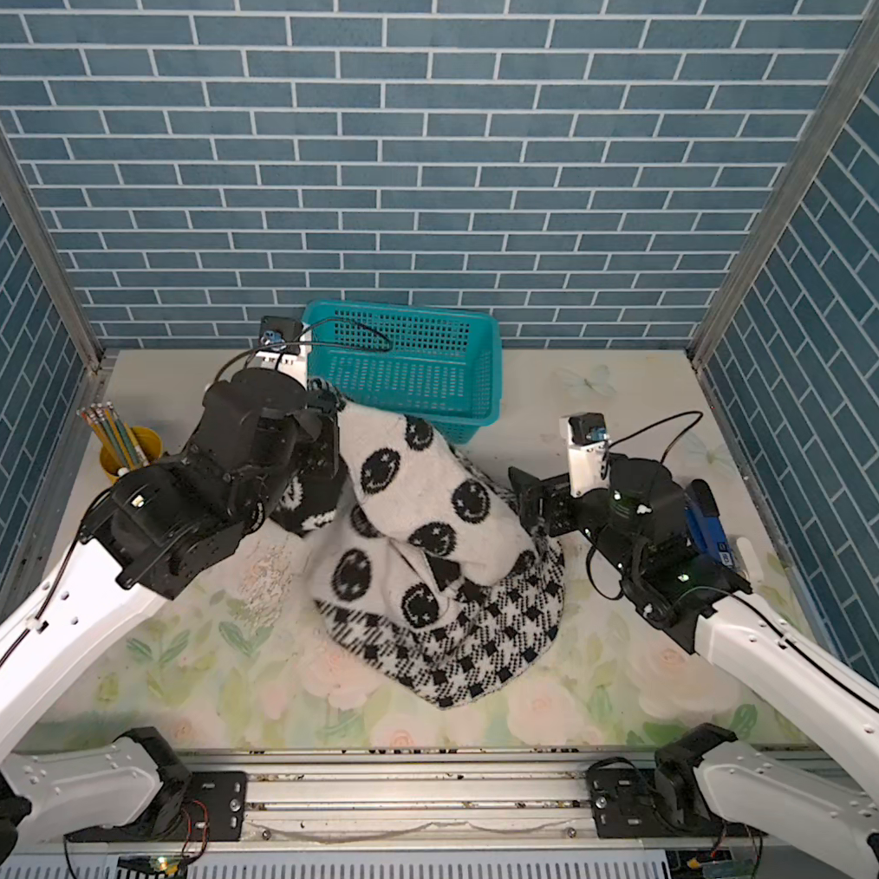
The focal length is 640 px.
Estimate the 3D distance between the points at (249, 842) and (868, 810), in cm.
60.9
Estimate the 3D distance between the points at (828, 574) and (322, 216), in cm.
94.3
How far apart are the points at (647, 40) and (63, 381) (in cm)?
108.3
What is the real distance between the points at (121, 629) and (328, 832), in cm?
47.4
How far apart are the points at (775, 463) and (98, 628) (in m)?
1.06
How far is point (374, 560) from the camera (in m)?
0.85
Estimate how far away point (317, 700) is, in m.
0.83
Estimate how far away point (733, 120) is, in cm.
92.7
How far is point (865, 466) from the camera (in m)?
0.85
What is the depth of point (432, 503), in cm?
82.0
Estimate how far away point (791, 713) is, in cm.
50.4
